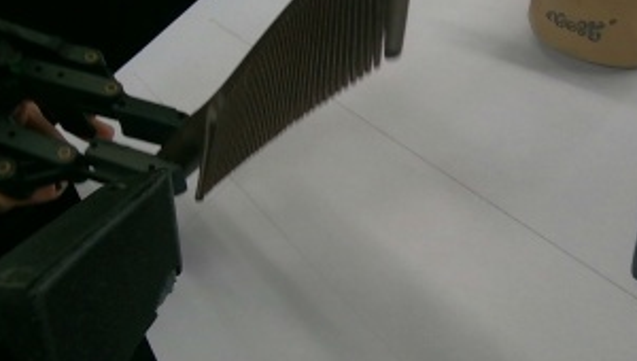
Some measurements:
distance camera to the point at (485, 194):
247 millimetres.
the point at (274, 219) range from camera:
312 millimetres.
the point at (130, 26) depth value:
1044 millimetres.
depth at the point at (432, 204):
260 millimetres.
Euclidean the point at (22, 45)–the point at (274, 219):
166 millimetres.
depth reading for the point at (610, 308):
193 millimetres.
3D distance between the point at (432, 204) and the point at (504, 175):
43 millimetres.
